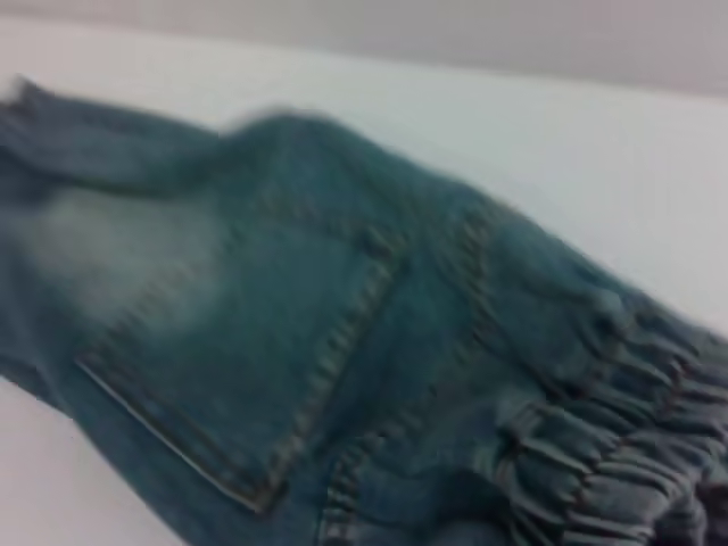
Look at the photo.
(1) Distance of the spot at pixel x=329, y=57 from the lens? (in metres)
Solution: ~0.414 m
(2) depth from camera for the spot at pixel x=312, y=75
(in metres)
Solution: ~0.409 m
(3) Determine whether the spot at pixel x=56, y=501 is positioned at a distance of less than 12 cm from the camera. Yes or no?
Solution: no
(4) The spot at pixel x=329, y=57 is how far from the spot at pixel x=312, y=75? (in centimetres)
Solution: ~1.7 cm
